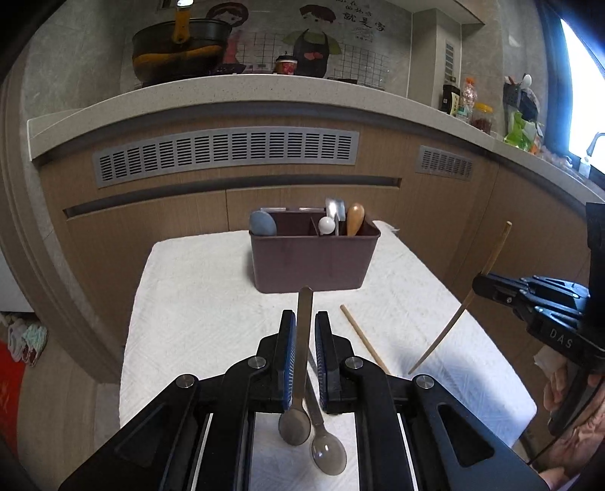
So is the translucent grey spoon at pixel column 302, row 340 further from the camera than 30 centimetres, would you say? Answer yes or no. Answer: No
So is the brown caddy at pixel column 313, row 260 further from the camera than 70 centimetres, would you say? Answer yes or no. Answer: No
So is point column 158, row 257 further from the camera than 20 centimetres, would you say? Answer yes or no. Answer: Yes
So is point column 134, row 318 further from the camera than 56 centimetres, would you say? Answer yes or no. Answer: No
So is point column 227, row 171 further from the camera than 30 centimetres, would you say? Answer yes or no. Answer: Yes
